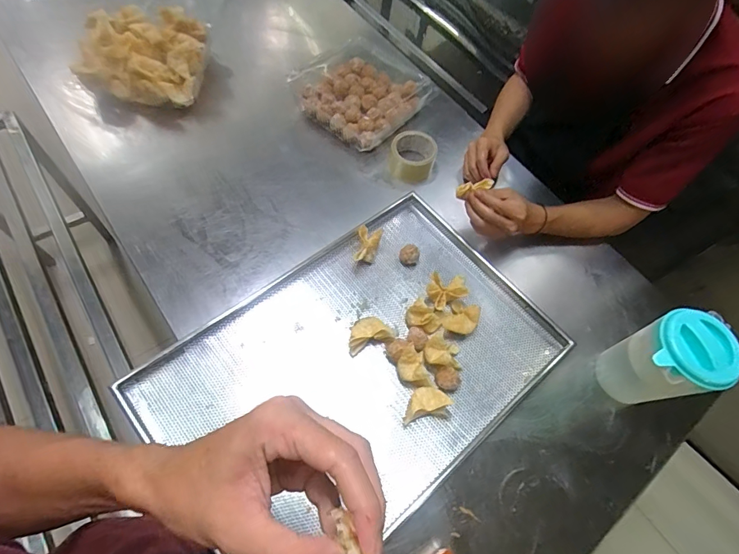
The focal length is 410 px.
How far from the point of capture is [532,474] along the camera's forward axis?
0.645 m

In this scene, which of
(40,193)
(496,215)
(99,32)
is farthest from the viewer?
(40,193)

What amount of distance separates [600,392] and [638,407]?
0.063 meters

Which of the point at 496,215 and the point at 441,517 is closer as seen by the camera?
the point at 441,517

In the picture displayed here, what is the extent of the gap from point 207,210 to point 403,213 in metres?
0.381

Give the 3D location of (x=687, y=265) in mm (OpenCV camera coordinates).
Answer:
(923, -35, 1202)

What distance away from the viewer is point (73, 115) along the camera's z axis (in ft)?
2.982

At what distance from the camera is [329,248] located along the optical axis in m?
0.763

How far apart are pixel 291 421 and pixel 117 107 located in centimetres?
96.4

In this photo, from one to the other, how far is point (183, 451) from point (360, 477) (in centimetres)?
11.0

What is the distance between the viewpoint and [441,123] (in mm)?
1044

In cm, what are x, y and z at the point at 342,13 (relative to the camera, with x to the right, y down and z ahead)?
(-7.7, -76.0, 119.2)

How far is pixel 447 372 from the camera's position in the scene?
0.671 meters

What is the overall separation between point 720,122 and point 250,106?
0.927 metres

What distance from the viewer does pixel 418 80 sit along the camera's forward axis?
92.9 centimetres

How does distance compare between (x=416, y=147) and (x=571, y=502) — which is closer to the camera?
(x=571, y=502)

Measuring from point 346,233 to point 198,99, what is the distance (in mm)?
487

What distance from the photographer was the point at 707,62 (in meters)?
0.648

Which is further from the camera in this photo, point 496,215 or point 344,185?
point 344,185

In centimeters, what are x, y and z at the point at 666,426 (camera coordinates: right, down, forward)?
(50.0, 25.2, 69.7)

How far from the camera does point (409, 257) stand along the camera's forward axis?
2.512ft

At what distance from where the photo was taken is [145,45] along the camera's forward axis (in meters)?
0.888

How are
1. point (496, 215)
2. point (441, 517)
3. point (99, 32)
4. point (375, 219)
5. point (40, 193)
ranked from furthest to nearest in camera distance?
point (40, 193) > point (99, 32) > point (375, 219) > point (496, 215) > point (441, 517)
